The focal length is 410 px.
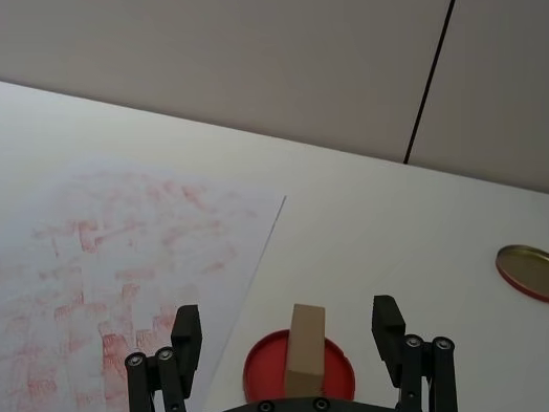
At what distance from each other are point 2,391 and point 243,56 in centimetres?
42.0

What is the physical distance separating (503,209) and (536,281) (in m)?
0.12

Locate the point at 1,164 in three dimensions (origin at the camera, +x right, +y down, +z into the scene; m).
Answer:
(-0.265, -0.041, 0.398)

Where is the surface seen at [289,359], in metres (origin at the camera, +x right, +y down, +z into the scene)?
(0.007, 0.074, 0.199)

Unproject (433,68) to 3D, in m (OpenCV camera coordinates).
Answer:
(0.184, -0.159, 0.472)

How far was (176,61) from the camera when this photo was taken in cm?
53.0

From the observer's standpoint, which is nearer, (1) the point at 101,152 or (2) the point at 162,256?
(2) the point at 162,256

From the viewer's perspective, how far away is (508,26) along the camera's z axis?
43.2 centimetres

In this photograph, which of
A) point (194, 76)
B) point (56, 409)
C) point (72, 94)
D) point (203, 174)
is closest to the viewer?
point (56, 409)

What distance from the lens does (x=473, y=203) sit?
436mm

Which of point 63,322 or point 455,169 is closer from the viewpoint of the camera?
point 63,322

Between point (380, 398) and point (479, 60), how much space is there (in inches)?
15.25

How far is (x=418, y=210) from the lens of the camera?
1.352 feet

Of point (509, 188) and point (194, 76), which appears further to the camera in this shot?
point (194, 76)

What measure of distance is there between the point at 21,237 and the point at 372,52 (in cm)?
40.1

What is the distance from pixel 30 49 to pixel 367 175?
0.49 metres

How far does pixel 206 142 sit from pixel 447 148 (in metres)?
0.29

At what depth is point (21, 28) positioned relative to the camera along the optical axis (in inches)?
21.89

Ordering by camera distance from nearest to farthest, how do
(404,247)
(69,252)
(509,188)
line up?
(69,252), (404,247), (509,188)

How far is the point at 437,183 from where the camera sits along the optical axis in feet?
1.52

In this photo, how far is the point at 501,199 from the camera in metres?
0.45

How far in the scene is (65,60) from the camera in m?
0.56

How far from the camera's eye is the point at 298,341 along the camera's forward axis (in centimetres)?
20.8
